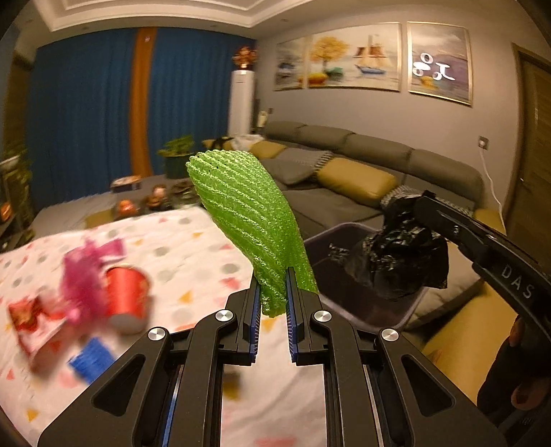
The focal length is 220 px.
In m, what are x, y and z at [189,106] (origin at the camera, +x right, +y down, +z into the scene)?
(-1.252, -1.696, 2.694)

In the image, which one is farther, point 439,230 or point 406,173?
point 406,173

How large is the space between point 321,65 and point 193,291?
266.6 cm

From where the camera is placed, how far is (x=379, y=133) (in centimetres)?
176.6

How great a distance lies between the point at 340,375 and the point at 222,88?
11.924 ft

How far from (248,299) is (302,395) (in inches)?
7.39

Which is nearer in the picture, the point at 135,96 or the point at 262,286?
the point at 262,286

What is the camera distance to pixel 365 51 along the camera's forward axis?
155.2 cm

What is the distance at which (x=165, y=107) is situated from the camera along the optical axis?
8.144 feet

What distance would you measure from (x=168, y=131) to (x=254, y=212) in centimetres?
323.2

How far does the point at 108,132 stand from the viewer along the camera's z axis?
2108 millimetres

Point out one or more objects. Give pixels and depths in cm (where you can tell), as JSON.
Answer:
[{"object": "green foam-mesh sleeve", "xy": [251, 222]}, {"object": "tabletop", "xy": [203, 240], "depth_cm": 45.9}, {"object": "crumpled black plastic bag", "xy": [398, 258], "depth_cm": 13.3}]

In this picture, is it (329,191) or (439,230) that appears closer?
(439,230)

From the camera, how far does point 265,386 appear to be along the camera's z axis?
0.635ft

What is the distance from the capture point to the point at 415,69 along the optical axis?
49.57 inches

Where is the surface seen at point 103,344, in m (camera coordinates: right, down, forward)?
(-0.226, 0.161, 0.189)

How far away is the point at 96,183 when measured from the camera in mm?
2235

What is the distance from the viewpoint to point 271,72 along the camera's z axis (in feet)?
8.834
